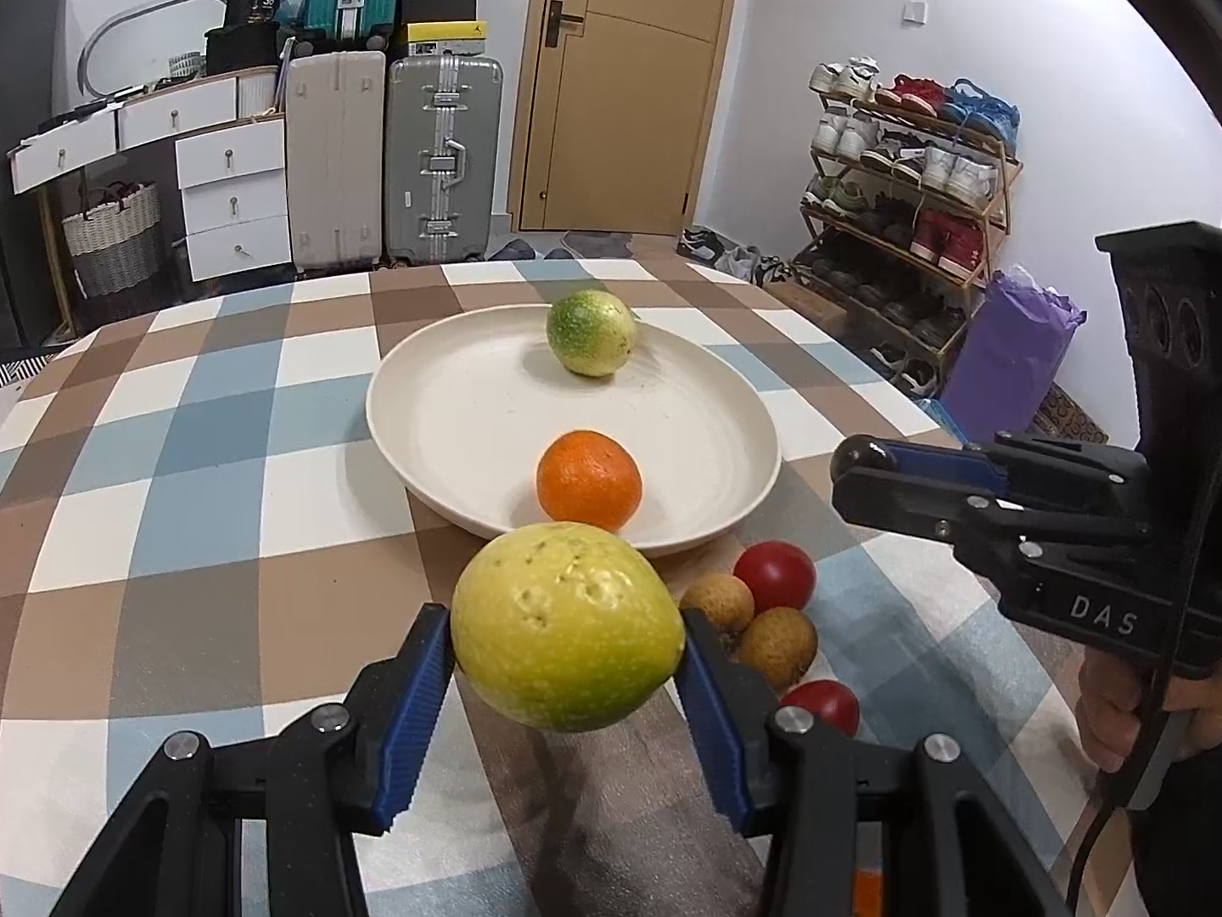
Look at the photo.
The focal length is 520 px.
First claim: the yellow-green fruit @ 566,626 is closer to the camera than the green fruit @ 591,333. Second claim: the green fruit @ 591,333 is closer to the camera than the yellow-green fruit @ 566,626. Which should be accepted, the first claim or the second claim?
The first claim.
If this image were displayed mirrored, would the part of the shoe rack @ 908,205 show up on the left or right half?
Left.
